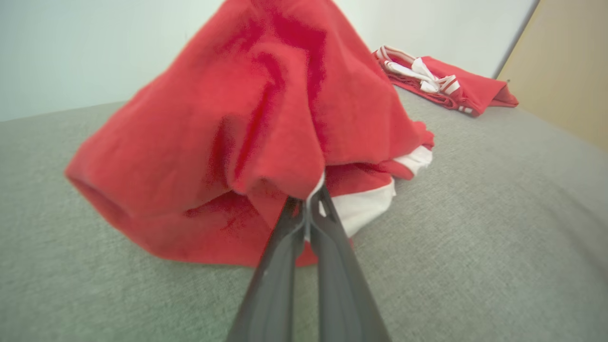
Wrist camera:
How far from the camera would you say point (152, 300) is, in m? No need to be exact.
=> 0.10 m from the camera.
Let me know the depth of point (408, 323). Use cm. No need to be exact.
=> It's about 11 cm away.
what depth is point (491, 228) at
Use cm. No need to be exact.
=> The camera is 17 cm from point (491, 228).
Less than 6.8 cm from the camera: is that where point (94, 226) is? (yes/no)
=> No
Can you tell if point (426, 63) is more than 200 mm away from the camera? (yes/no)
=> Yes
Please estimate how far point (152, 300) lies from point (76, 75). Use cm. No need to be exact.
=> Just about 43 cm.
